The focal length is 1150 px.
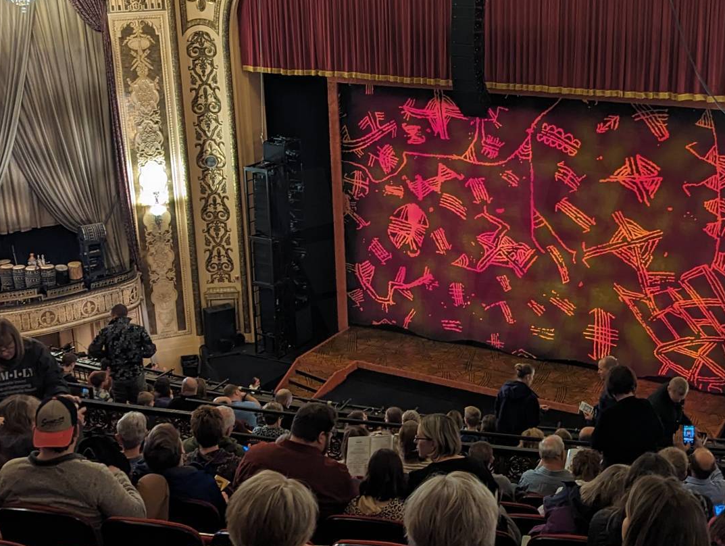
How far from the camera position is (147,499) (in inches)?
179

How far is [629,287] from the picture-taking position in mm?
12784

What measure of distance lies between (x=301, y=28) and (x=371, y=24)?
2.88ft

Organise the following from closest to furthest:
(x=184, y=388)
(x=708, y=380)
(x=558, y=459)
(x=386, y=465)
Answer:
(x=386, y=465) → (x=558, y=459) → (x=184, y=388) → (x=708, y=380)

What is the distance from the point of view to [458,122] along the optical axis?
527 inches

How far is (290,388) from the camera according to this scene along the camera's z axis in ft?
43.9

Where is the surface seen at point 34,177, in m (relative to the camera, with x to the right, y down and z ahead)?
(-3.73, -1.10, 13.44)

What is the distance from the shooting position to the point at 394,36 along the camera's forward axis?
42.4ft

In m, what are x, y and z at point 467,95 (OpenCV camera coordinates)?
(1.16, -1.94, 12.49)

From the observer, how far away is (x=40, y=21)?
42.7ft

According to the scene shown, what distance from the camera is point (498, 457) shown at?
725 cm

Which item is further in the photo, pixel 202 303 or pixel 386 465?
pixel 202 303

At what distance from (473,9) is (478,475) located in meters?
8.06

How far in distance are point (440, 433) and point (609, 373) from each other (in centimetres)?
202

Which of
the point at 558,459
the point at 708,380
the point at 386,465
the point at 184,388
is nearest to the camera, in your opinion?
the point at 386,465

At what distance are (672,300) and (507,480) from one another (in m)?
6.94

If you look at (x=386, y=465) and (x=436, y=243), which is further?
(x=436, y=243)

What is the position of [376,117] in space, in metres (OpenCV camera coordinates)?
(0.18, -1.87, 13.84)

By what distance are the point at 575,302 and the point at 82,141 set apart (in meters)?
6.01

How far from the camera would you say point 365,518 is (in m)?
4.41

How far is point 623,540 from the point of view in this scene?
2792 millimetres

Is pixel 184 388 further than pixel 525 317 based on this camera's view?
No

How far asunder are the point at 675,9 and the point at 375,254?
16.3 feet
